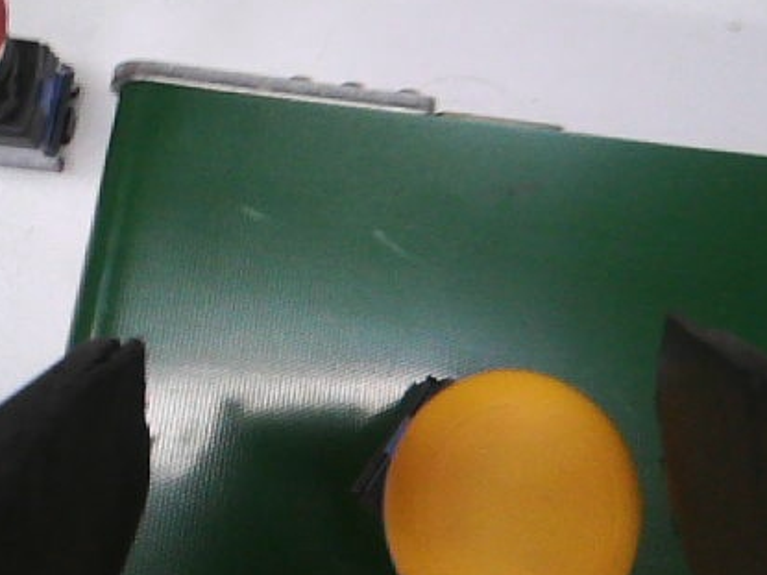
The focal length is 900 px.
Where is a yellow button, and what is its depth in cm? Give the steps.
Position in the image: (514, 507)
Edges: (385, 510), (640, 510)
Apparent size = 640 − 385 = 255 px
Actual size ≈ 4.1 cm
Depth = focal length × actual size ÷ apparent size = 900 × 4.1 ÷ 255 = 14.5 cm
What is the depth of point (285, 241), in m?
0.215
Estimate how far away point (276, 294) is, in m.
0.212
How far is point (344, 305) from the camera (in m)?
0.213
